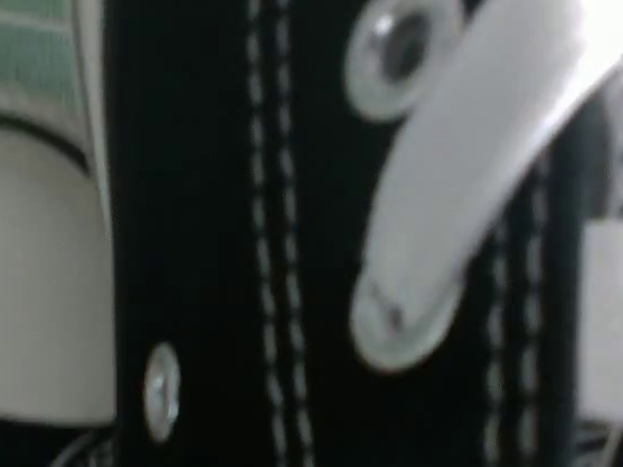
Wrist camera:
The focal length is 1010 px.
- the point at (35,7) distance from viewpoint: 0.22 m
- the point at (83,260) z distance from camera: 0.16 m
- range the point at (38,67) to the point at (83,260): 0.08 m
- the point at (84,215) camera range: 0.16 m
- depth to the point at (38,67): 0.22 m
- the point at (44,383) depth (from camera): 0.16 m
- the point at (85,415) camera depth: 0.16 m
